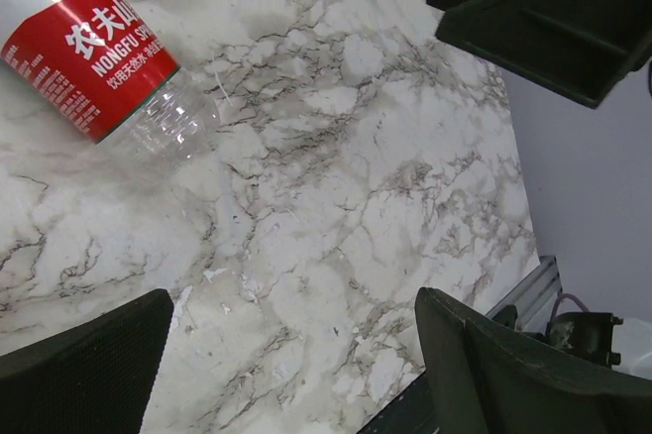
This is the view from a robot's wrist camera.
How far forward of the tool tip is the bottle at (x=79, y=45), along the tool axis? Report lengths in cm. 11 cm
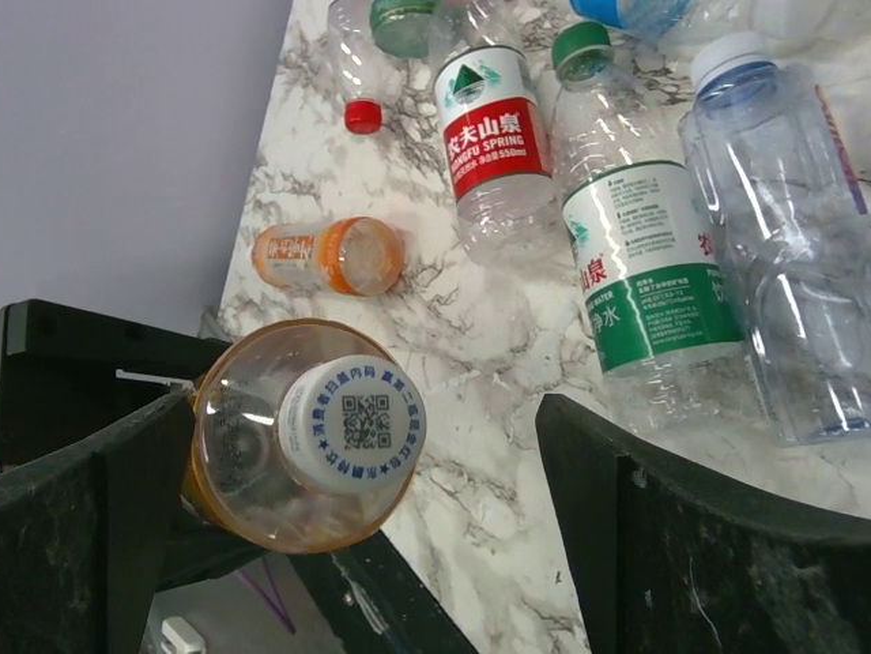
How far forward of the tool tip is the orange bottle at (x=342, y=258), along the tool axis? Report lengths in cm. 26 cm
